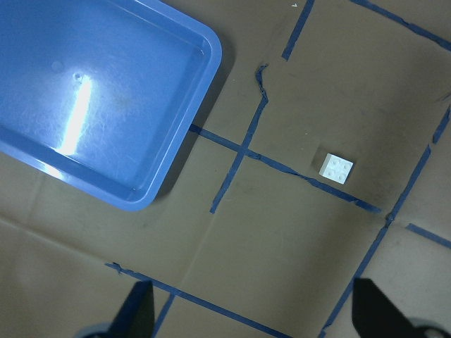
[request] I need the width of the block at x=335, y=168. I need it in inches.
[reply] ~1.4 in
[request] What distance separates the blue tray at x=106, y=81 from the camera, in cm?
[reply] ~44.6 cm
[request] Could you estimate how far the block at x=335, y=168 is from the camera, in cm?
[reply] ~44.2 cm
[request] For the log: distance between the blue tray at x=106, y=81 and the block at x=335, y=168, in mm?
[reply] ~335 mm
